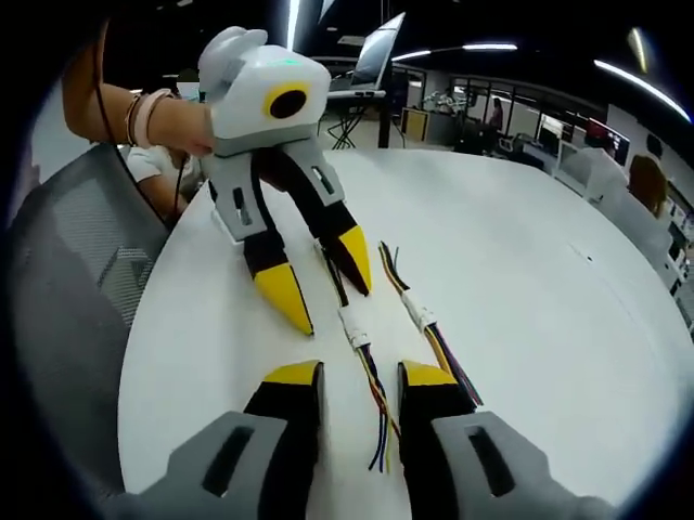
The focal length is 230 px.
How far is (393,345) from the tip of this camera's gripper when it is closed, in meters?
0.019

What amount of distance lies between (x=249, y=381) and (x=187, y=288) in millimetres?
114

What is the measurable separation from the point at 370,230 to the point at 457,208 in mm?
146

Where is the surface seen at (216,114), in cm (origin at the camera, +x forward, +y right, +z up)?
(9.1, -7.8, 8.4)

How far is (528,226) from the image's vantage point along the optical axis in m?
0.277

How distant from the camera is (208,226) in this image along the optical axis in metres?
0.243

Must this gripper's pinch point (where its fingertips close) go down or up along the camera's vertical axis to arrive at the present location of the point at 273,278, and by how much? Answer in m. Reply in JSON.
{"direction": "up", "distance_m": 0.046}

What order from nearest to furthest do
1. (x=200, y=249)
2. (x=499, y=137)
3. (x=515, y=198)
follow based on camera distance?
1. (x=200, y=249)
2. (x=515, y=198)
3. (x=499, y=137)

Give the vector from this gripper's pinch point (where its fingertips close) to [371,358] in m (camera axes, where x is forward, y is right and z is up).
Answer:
(0.004, -0.001, -0.003)

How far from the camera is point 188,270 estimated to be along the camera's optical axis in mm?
185

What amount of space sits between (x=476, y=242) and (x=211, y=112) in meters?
0.270

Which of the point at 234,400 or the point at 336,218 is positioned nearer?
the point at 234,400

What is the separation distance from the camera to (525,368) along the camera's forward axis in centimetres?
11.9

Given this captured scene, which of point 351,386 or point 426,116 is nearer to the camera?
point 351,386

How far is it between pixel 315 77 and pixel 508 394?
22.9 centimetres

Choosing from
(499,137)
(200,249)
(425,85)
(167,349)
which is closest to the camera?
(167,349)

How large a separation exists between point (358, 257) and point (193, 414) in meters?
0.159

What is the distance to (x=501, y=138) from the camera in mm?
3062

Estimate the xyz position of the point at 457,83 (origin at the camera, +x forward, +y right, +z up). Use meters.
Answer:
(3.519, 2.265, 3.961)

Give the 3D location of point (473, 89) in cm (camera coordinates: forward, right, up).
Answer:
(335.3, 254.9, 373.1)

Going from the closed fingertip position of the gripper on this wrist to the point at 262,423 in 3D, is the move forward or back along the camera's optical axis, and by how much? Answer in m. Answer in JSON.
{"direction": "back", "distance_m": 0.073}

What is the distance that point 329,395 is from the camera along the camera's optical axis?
0.114 m

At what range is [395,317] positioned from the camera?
0.516 ft

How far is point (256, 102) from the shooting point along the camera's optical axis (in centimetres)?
9.3

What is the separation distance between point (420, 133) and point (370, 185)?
4.402 meters

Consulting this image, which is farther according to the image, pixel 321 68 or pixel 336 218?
pixel 336 218

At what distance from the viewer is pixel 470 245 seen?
228 mm
